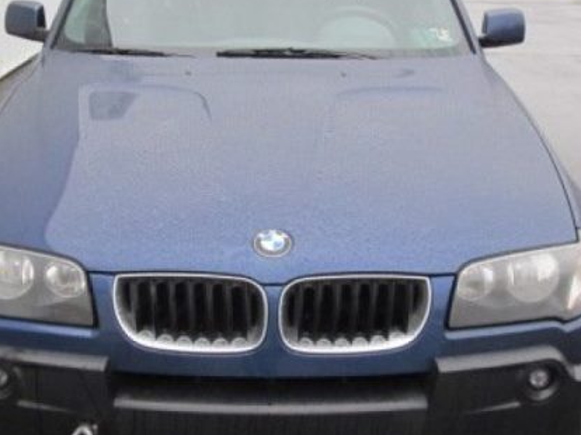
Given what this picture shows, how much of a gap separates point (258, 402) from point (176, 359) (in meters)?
0.22

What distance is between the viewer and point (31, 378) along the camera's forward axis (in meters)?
2.18

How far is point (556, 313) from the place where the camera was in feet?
7.57

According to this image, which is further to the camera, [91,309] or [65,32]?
[65,32]

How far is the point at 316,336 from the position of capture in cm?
219

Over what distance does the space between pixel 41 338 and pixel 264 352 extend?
533mm

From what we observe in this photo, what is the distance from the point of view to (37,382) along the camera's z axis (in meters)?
2.17

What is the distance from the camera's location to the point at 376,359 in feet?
7.11

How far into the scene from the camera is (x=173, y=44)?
349 cm

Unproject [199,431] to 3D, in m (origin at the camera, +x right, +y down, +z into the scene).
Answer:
(-0.21, 0.50, 2.13)

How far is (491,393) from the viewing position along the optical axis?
2.21m

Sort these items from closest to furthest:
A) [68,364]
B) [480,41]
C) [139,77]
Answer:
[68,364] → [139,77] → [480,41]

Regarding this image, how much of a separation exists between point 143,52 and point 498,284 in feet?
5.80

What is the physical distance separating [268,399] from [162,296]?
35 cm

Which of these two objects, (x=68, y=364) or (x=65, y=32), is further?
(x=65, y=32)

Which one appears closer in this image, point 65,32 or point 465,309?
point 465,309

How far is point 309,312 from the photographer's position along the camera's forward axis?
2.19m

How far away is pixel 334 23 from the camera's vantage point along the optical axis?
3.64 metres

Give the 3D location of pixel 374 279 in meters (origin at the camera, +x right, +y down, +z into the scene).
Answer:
(0.20, 0.15, 2.18)

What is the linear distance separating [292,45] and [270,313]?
1610mm

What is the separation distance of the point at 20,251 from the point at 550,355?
1.32m

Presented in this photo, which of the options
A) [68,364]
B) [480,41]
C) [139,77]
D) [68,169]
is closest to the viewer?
[68,364]

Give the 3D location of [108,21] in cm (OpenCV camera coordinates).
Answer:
(-72, -78, 363)
